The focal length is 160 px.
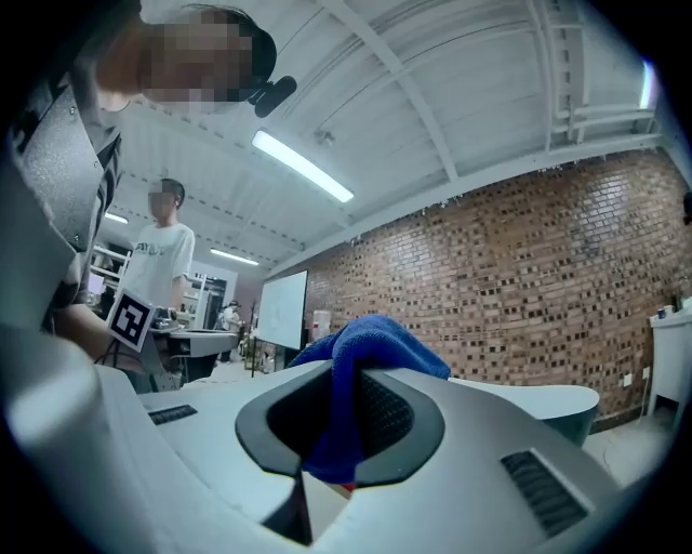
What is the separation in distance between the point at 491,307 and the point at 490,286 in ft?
0.69

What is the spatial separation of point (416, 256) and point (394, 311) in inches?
28.83

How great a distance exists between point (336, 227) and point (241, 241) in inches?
110.21

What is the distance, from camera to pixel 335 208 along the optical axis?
2864mm

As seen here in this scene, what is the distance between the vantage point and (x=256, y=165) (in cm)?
183.9

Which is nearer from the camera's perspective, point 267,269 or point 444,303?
point 444,303

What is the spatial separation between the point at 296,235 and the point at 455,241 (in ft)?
10.91

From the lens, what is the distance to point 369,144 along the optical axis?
1696 mm

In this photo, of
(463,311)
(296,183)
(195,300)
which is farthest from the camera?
(195,300)

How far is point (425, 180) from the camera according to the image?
2107 millimetres

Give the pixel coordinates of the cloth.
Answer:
(361, 358)

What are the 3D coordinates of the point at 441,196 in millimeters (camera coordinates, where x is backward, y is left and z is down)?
(-1873, -1320, -1086)

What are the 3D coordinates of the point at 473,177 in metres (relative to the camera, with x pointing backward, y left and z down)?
(-1.596, -1.676, -1.283)

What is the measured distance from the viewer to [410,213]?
2.17m

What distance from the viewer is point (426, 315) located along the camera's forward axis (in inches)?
65.62

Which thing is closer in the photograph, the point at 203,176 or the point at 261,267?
the point at 203,176

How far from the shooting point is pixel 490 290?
1.27 m

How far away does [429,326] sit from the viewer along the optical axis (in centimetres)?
160.8
